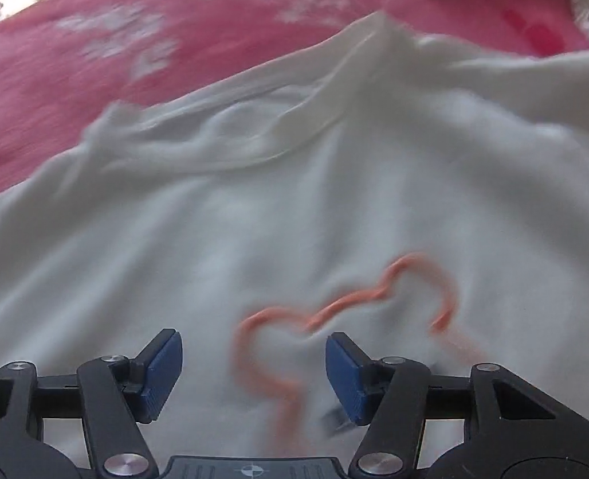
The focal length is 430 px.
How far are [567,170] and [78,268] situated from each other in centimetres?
29.1

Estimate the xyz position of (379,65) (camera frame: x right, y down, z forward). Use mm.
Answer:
(58, -114, 265)

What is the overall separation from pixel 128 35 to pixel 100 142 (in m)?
0.149

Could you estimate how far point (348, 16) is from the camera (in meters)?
0.330

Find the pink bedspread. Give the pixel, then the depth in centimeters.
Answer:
[80, 51], 32.0 centimeters

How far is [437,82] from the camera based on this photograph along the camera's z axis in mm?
270

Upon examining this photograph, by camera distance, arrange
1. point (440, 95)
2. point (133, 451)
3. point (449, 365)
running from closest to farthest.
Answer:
point (133, 451)
point (449, 365)
point (440, 95)

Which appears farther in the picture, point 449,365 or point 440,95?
point 440,95

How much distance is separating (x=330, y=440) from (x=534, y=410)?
9.6 centimetres

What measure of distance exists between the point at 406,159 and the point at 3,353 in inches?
9.51

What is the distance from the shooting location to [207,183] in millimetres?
236

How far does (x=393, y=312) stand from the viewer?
185mm

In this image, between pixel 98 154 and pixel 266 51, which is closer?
pixel 98 154

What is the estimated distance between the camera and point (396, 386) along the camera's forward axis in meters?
0.089

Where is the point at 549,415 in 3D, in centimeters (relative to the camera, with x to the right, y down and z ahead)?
(5.3, 3.5, 7.1)

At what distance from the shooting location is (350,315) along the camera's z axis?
0.186 meters

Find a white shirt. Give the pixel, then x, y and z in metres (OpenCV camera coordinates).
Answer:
(309, 206), at (0.008, -0.017, 0.220)

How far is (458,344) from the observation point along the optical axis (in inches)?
6.72

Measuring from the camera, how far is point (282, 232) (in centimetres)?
21.2
